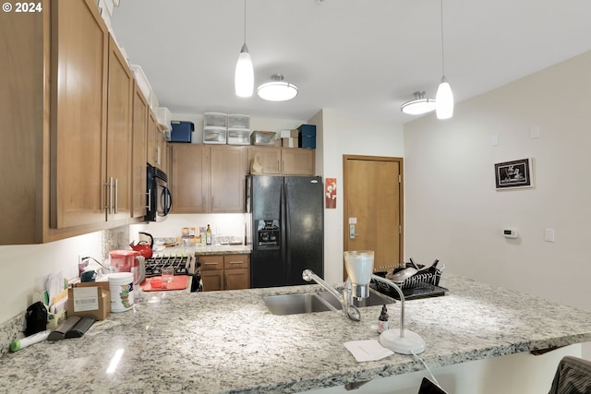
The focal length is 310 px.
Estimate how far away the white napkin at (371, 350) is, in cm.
110.4
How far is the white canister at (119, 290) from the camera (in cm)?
148.4
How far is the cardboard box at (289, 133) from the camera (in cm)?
415.8
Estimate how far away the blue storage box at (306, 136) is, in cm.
413.7
